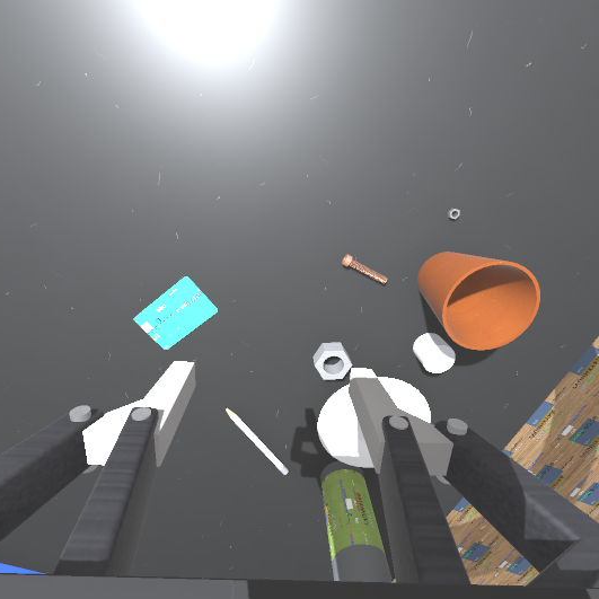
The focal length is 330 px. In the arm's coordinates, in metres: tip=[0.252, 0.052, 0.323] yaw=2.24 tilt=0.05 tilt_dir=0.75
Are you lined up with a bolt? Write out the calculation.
Bolt: at (363, 269)
Spot straight below the gripper: (277, 238)
Offset right in the picture ≈ 0.095 m
Offset up in the picture ≈ -0.027 m
Picture right, in the arm's axes = (cos(yaw), sin(yaw)) = (cos(2.24), sin(2.24)) = (-0.620, 0.784)
Picture up, in the arm's axes = (-sin(yaw), cos(yaw)) = (-0.784, -0.620)
Move = offset right · picture right + offset up · picture up = 0.095 · (-0.620, 0.784) + (-0.027) · (-0.784, -0.620) = (-0.038, 0.091) m
Goal = tip + move = (0.252, 0.052) + (-0.038, 0.091) = (0.214, 0.143) m
Length of the move = √((-0.038)² + 0.091²) = 0.099 m
Lined up (within 0.02 m)? 0.099 ≥ 0.02, so no
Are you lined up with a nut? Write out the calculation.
Nut: at (333, 369)
Spot straight below the gripper: (277, 238)
Offset right in the picture ≈ 0.075 m
Offset up in the picture ≈ -0.154 m
Picture right, in the arm's axes = (cos(yaw), sin(yaw)) = (cos(2.24), sin(2.24)) = (-0.620, 0.784)
Picture up, in the arm's axes = (-sin(yaw), cos(yaw)) = (-0.784, -0.620)
Move = offset right · picture right + offset up · picture up = 0.075 · (-0.620, 0.784) + (-0.154) · (-0.784, -0.620) = (0.074, 0.154) m
Goal = tip + move = (0.252, 0.052) + (0.074, 0.154) = (0.326, 0.206) m
Length of the move = √(0.074² + 0.154²) = 0.171 m
Lined up (within 0.02 m)? 0.171 ≥ 0.02, so no
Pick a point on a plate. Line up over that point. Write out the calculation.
Plate: at (345, 425)
Spot straight below the gripper: (277, 238)
Offset right in the picture ≈ 0.101 m
Offset up in the picture ≈ -0.243 m
Picture right, in the arm's axes = (cos(yaw), sin(yaw)) = (cos(2.24), sin(2.24)) = (-0.620, 0.784)
Picture up, in the arm's axes = (-sin(yaw), cos(yaw)) = (-0.784, -0.620)
Move = offset right · picture right + offset up · picture up = 0.101 · (-0.620, 0.784) + (-0.243) · (-0.784, -0.620) = (0.128, 0.230) m
Goal = tip + move = (0.252, 0.052) + (0.128, 0.230) = (0.380, 0.282) m
Length of the move = √(0.128² + 0.230²) = 0.263 m
Lined up already (within 0.02 m)? 0.263 ≥ 0.02, so no
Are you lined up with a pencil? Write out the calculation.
Pencil: at (257, 441)
Spot straight below the gripper: (277, 238)
Offset right in the picture ≈ -0.015 m
Offset up in the picture ≈ -0.271 m
Picture right, in the arm's axes = (cos(yaw), sin(yaw)) = (cos(2.24), sin(2.24)) = (-0.620, 0.784)
Picture up, in the arm's axes = (-sin(yaw), cos(yaw)) = (-0.784, -0.620)
Move = offset right · picture right + offset up · picture up = -0.015 · (-0.620, 0.784) + (-0.271) · (-0.784, -0.620) = (0.222, 0.156) m
Goal = tip + move = (0.252, 0.052) + (0.222, 0.156) = (0.474, 0.208) m
Length of the move = √(0.222² + 0.156²) = 0.271 m
Lined up (within 0.02 m)? 0.271 ≥ 0.02, so no
